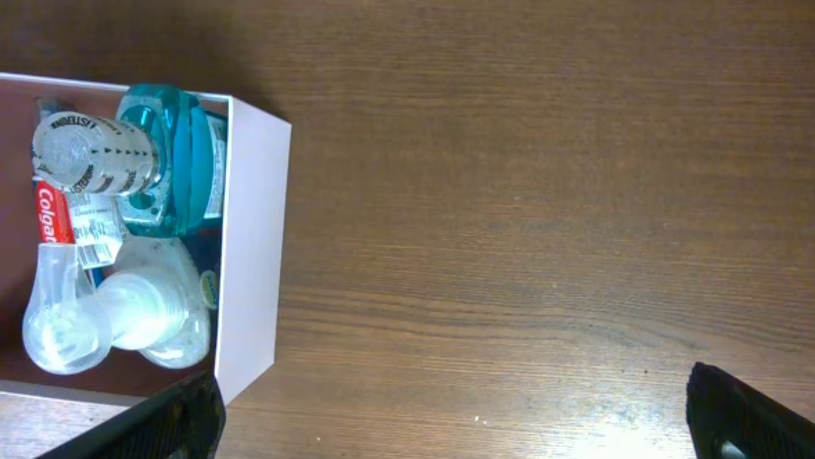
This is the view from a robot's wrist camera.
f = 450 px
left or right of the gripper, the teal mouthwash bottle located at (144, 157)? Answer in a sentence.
With respect to the fingers, the teal mouthwash bottle located at (144, 157) is located on the left.
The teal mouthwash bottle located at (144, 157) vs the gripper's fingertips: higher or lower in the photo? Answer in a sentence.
In the photo, the teal mouthwash bottle located at (144, 157) appears higher than the gripper's fingertips.
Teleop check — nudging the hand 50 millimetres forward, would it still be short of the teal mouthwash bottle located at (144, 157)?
Yes.
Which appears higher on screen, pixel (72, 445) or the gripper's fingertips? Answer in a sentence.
In the photo, the gripper's fingertips appear higher than pixel (72, 445).
